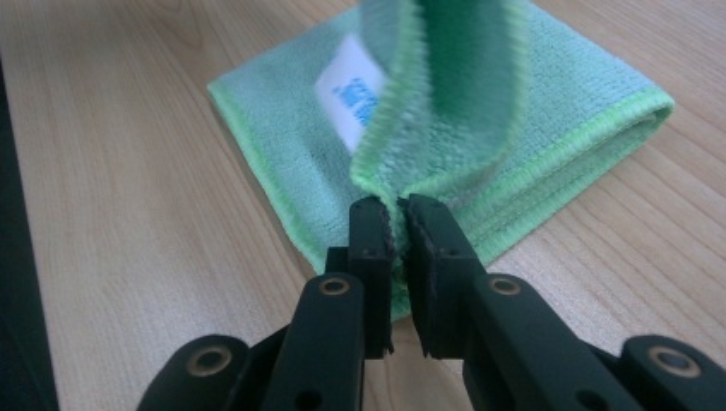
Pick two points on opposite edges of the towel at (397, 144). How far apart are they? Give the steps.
Actual span: about 12.4 cm
Edge pixels: (277, 212), (585, 39)
Span in pixels = sqrt((585 - 277)^2 + (212 - 39)^2) = 353 px
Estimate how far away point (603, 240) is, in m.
0.12
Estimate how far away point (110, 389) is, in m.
0.12
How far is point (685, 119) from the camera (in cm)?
13.1
